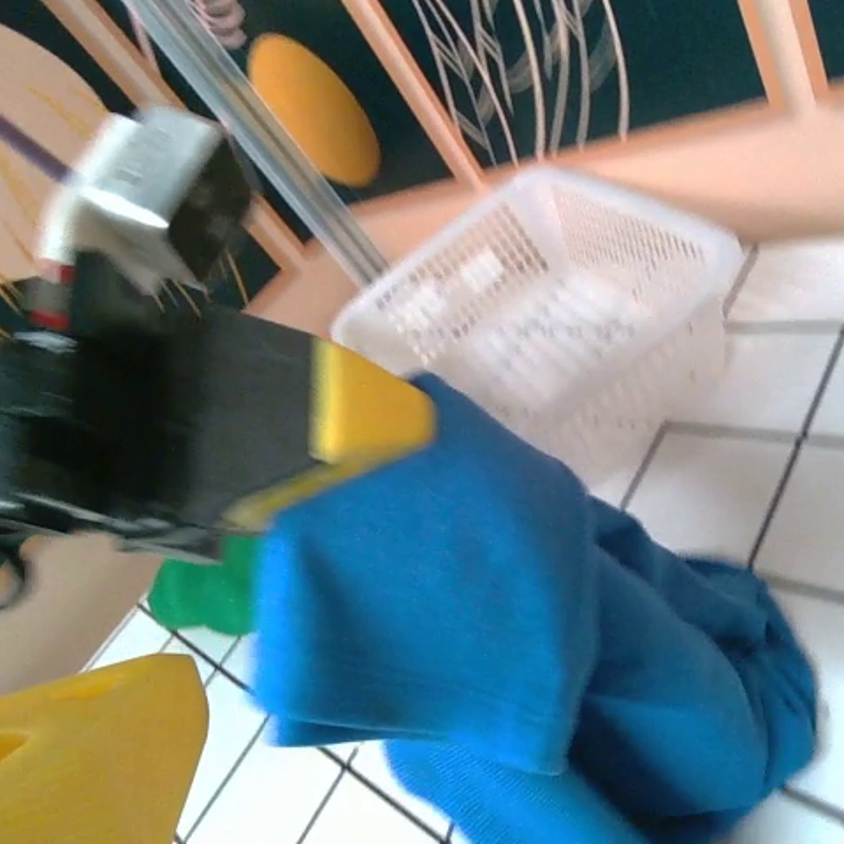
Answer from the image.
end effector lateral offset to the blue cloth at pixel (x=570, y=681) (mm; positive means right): +13
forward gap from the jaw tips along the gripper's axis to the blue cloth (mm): 80
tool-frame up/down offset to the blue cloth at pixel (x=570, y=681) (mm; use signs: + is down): +83
